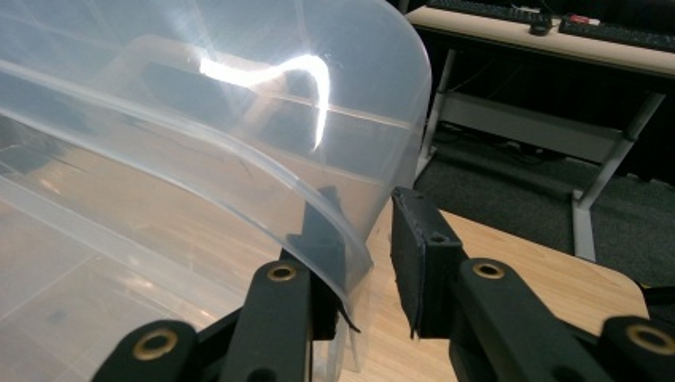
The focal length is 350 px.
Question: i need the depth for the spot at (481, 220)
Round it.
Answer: 149 cm.

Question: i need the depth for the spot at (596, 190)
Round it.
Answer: 151 cm.

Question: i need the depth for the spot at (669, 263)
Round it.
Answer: 138 cm.

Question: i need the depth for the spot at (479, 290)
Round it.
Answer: 6 cm.

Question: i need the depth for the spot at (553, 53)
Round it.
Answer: 92 cm.

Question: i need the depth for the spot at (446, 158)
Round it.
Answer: 187 cm.

